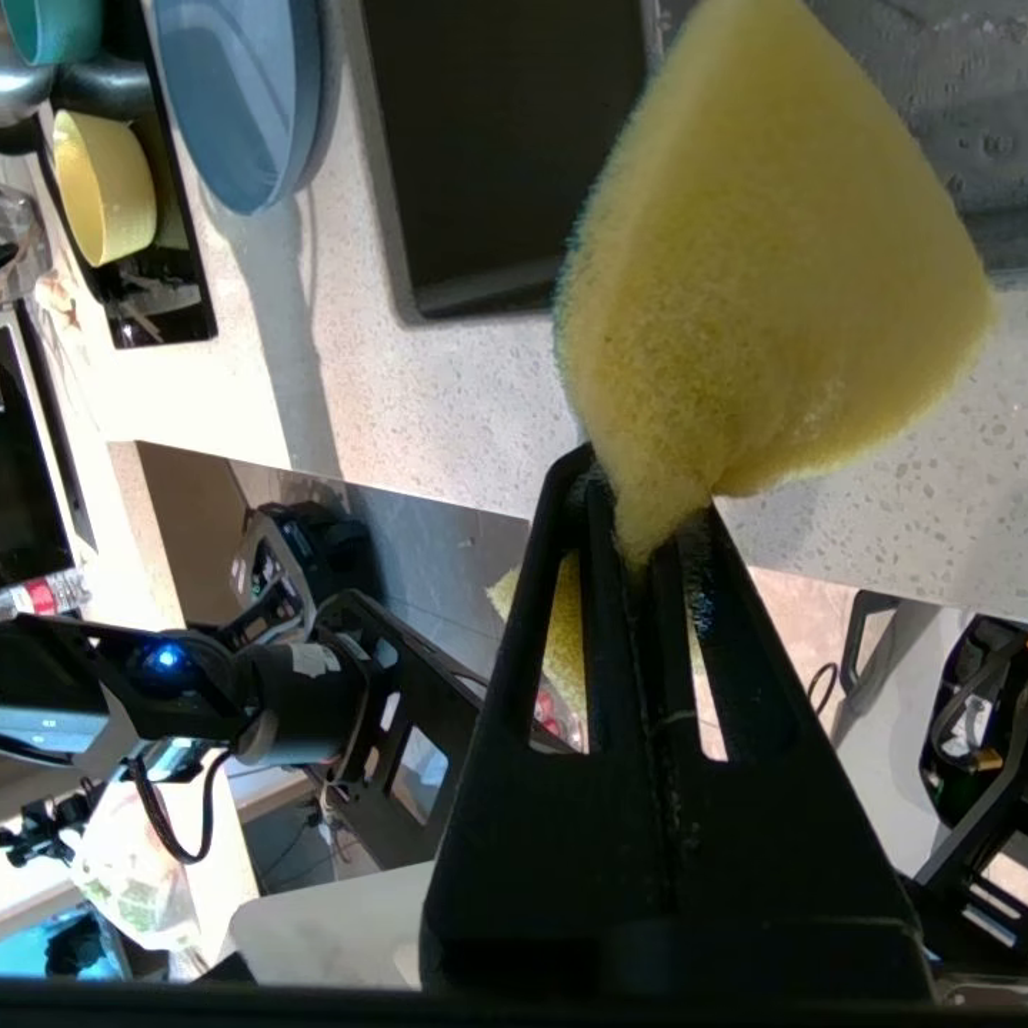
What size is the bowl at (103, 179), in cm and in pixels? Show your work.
Physical size: about 11.4 cm
Edge pixels: (86, 116), (124, 256)
Apparent size = sqrt((124 - 86)^2 + (256 - 116)^2) = 145 px
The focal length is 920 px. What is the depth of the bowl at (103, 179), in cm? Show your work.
Distance = focal length * physical size / apparent size = 920 * 11.4 / 145 = 72.3 cm
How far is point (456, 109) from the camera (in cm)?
51.8
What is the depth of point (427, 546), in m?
2.470
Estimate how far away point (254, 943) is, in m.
0.329
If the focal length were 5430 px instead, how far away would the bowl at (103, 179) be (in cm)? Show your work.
Distance = focal length * physical size / apparent size = 5430 * 11.4 / 145 = 426.9 cm
